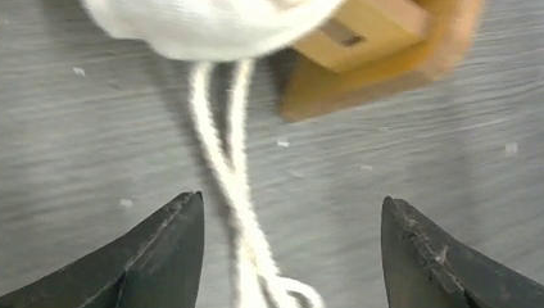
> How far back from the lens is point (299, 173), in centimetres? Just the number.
26.6
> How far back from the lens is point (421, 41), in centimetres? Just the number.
17.9
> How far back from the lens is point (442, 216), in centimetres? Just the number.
30.4
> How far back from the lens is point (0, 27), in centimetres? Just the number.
21.4
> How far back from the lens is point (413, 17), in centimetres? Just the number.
17.6
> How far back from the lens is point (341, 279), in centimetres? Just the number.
27.1
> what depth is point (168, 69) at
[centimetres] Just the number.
24.2
